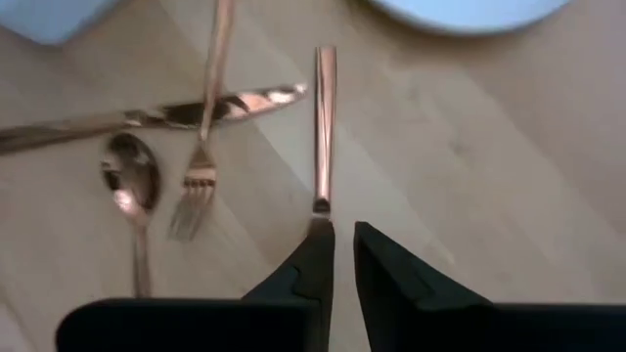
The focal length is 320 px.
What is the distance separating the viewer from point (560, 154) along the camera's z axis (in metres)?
0.214

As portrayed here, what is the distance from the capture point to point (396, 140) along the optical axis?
0.215m

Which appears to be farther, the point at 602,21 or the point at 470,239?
the point at 602,21

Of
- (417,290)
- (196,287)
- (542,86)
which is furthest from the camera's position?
(542,86)

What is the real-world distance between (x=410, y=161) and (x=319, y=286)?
166 mm

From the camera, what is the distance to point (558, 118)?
219mm

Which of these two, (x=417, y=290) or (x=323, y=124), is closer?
(x=417, y=290)

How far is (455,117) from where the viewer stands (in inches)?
8.58

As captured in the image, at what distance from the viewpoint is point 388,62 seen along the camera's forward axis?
22.4 cm

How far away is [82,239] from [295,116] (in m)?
0.158

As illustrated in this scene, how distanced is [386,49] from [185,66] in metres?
0.143

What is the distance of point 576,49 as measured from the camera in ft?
0.746

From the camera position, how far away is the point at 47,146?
21.1 centimetres

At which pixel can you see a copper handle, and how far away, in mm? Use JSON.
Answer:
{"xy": [323, 121], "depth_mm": 215}

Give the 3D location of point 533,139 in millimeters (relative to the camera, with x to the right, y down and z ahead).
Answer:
(150, -27, 216)

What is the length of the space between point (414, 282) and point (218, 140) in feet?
0.581

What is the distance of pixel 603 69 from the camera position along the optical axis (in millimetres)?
225

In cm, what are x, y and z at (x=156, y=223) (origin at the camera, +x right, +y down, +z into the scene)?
(-10.3, 2.9, 20.4)
